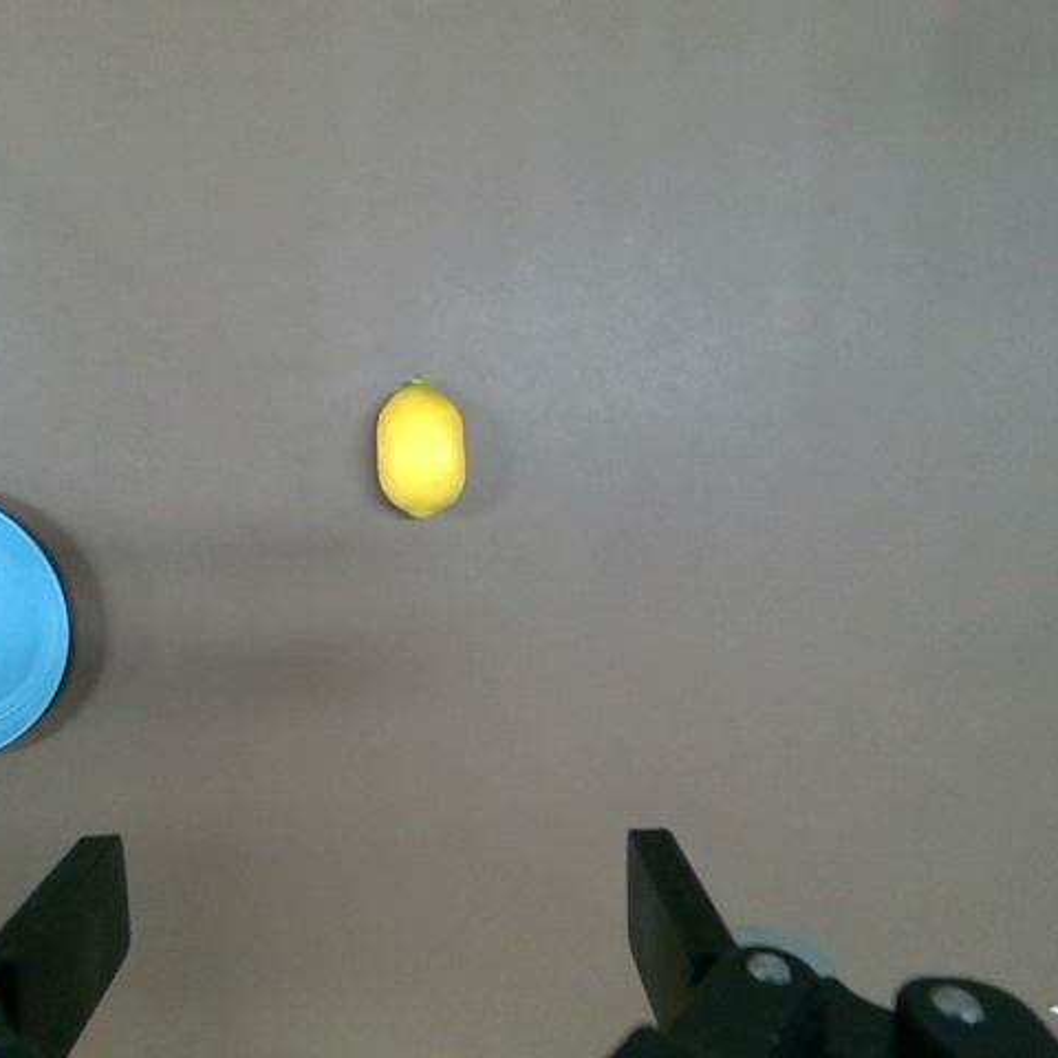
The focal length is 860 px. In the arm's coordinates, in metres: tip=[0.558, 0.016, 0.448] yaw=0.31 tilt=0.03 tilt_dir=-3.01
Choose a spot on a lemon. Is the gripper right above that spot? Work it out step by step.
Lemon: at (417, 424)
Spot straight below the gripper: (431, 546)
Gap right in the image ≈ -0.005 m
Gap up in the image ≈ 0.086 m
Image right, in the arm's axes = (cos(yaw), sin(yaw)) = (cos(0.31), sin(0.31)) = (0.952, 0.305)
Image up, in the arm's axes = (-sin(yaw), cos(yaw)) = (-0.305, 0.952)
Move = gap right · image right + gap up · image up = -0.005 · (0.952, 0.305) + 0.086 · (-0.305, 0.952) = (-0.031, 0.080) m
Goal = tip + move = (0.558, 0.016) + (-0.031, 0.080) = (0.527, 0.096) m
Length of the move = √((-0.031)² + 0.080²) = 0.086 m
Lined up (within 0.02 m)? 0.086 ≥ 0.02, so no
